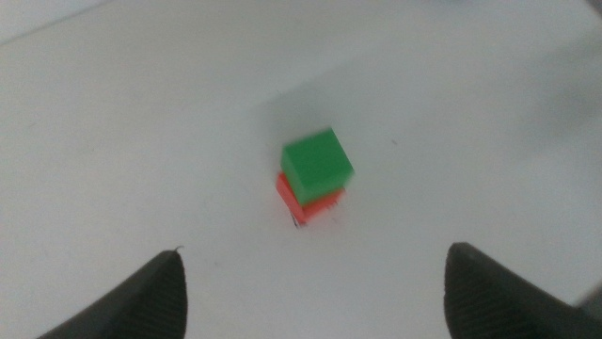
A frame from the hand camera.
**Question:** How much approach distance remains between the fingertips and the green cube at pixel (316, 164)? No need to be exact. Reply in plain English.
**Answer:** Along the tool axis, the green cube at pixel (316, 164) sits beyond the tool tip by 0.24 meters.

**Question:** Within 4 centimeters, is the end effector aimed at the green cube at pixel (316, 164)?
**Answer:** No.

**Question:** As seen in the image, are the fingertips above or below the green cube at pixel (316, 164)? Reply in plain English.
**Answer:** In the image, the fingertips are below the green cube at pixel (316, 164).

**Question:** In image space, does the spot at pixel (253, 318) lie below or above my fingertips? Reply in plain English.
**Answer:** The spot at pixel (253, 318) appears below the fingertips in the frame.

